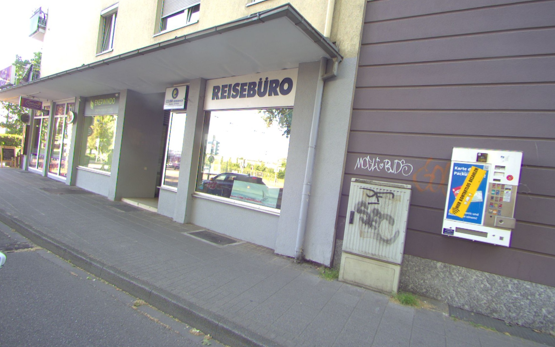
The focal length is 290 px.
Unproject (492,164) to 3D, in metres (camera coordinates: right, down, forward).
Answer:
(2.44, -0.10, 3.29)

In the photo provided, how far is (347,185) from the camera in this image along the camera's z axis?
4.32 meters

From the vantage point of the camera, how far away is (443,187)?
12.3 feet

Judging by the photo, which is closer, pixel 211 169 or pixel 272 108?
pixel 272 108

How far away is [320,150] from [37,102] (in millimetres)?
13336

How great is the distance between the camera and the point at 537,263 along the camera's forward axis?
3.24m

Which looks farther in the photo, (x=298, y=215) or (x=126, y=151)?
(x=126, y=151)

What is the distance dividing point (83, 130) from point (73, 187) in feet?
6.61

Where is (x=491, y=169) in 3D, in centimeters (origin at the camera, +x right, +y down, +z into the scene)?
(245, -4, 331)

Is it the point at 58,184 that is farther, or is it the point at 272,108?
the point at 58,184

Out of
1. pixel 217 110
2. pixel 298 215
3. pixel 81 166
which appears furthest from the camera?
pixel 81 166

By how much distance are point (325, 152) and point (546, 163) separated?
102 inches

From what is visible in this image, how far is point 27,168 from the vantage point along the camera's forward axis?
1440 cm

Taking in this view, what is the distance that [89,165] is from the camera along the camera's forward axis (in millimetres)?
11057

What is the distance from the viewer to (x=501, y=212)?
10.5 ft

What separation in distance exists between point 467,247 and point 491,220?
479 mm

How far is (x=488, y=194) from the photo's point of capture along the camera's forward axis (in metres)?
3.27

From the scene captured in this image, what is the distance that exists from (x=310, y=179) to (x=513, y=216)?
2.50m

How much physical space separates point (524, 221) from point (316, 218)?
2521mm

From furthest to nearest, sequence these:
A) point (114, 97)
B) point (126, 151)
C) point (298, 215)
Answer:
point (114, 97)
point (126, 151)
point (298, 215)

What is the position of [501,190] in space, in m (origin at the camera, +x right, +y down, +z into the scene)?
(2.50, 0.18, 3.24)

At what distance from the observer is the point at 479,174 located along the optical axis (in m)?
3.36

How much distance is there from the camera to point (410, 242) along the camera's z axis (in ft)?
12.6
